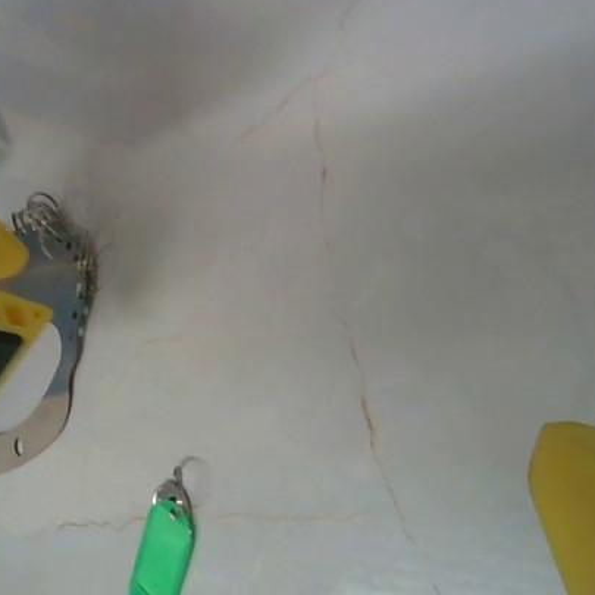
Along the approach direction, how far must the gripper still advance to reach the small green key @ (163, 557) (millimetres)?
Roughly 63 millimetres ahead of the tips.
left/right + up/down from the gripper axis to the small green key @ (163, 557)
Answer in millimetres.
You'd move 28 millimetres to the left and 120 millimetres down.
